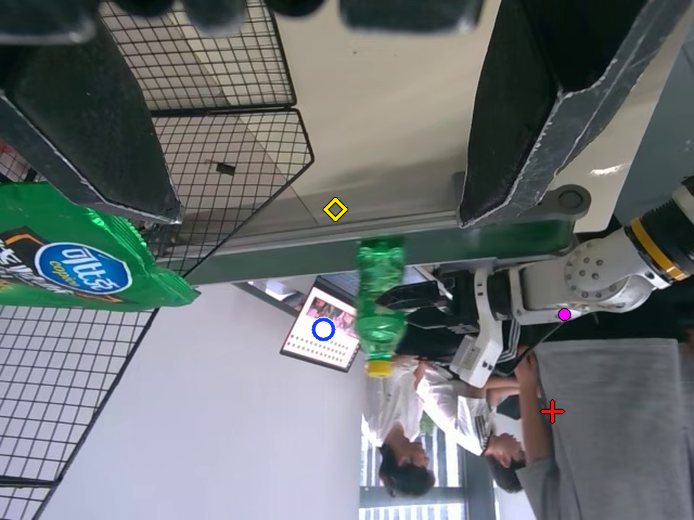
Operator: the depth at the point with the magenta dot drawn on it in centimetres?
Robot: 38.2 centimeters
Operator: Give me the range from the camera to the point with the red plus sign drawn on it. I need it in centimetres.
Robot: 104.6 centimeters
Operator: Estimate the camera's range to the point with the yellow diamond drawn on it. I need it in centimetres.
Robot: 55.8 centimeters
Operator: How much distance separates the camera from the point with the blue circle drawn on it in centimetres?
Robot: 115.3 centimeters
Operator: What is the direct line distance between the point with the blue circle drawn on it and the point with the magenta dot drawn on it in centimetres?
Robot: 82.8 centimeters
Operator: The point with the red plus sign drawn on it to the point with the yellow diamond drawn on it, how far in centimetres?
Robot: 83.5 centimeters
